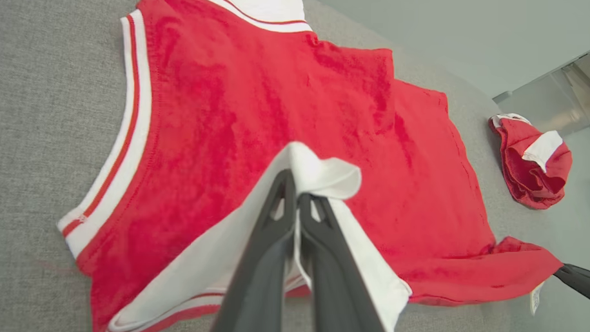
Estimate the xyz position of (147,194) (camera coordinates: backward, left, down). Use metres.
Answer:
(-0.173, 0.083, 0.016)

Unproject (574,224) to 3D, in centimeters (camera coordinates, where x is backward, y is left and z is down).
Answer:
(-196.3, -174.6, 36.4)

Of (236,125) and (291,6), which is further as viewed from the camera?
(291,6)

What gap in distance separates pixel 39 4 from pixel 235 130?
142mm

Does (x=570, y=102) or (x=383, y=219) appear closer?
(x=383, y=219)

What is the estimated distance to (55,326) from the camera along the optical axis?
0.446 ft

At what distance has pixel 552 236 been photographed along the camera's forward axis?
1.706ft

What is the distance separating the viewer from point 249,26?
26.9 centimetres

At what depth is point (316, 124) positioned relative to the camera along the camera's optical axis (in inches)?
10.64

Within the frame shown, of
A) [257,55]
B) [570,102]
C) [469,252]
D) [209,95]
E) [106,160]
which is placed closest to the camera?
[106,160]

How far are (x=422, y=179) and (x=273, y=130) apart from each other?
0.177 m

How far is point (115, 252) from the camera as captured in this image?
154 millimetres

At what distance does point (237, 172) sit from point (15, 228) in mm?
117

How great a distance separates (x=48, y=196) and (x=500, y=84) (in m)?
1.342

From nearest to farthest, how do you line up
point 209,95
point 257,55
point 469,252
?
1. point 209,95
2. point 257,55
3. point 469,252

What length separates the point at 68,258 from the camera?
146mm

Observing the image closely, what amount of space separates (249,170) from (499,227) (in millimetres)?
359

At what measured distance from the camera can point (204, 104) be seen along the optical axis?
0.695ft

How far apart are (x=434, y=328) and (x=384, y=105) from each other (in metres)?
0.208

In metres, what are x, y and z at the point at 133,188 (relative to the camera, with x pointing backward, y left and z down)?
(-0.170, 0.089, 0.013)

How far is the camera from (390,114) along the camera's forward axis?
31.6cm

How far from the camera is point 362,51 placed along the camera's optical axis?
31.3 cm
